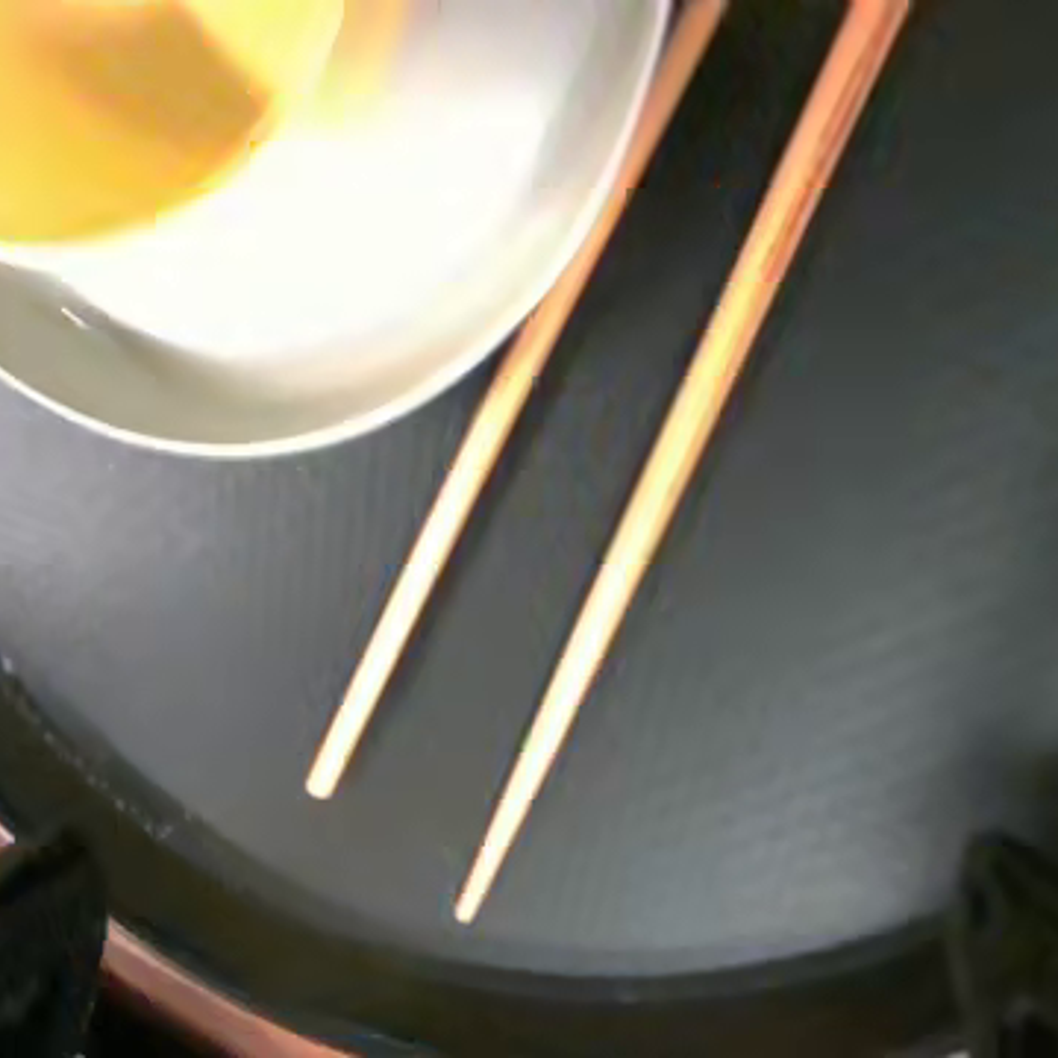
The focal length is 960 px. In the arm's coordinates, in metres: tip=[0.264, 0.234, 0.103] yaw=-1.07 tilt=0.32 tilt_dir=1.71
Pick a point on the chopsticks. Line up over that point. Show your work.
Chopsticks: at (665, 483)
Going straight down, the gripper lands at: (687, 538)
Offset right in the image ≈ -0.005 m
Offset up in the image ≈ 0.012 m
Image right, in the arm's axes = (cos(yaw), sin(yaw)) = (cos(-1.07), sin(-1.07)) = (0.480, -0.877)
Image up, in the arm's axes = (-sin(yaw), cos(yaw)) = (0.877, 0.480)
Move = offset right * image right + offset up * image up = -0.005 * (0.480, -0.877) + 0.012 * (0.877, 0.480) = (0.008, 0.010) m
Target = tip + move = (0.264, 0.234) + (0.008, 0.010) = (0.272, 0.244) m
Distance to move = sqrt(0.008^2 + 0.010^2) = 0.013 m
Already lined up (within 0.02 m)? 0.013 < 0.02, so yes
